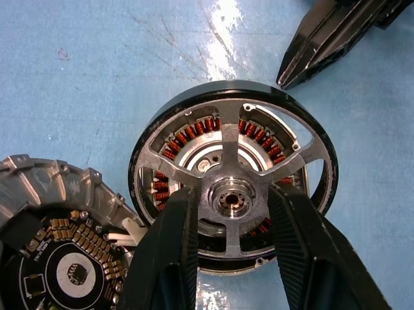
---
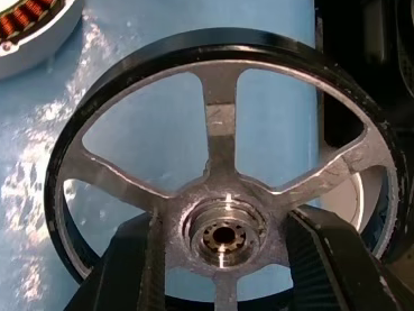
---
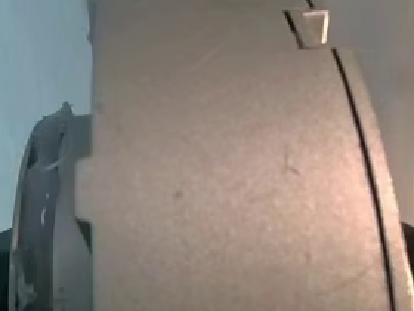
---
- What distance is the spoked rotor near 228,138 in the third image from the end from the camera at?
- The depth is 0.091 metres.
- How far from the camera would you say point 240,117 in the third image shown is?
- 0.068 metres.
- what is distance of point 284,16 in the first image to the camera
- It's roughly 0.182 metres from the lens.
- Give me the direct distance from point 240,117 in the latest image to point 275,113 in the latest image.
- Around 0.004 metres.
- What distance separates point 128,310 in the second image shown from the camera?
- Maybe 0.065 metres.
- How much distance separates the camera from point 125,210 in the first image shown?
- Close to 0.114 metres.
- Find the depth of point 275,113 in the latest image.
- 0.069 metres.
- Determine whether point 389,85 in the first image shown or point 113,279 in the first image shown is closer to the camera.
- Point 113,279 in the first image shown is closer.
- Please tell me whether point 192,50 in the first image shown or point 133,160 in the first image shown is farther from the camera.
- Point 192,50 in the first image shown is more distant.
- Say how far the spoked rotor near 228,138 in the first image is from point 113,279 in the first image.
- I'd say 0.075 metres.
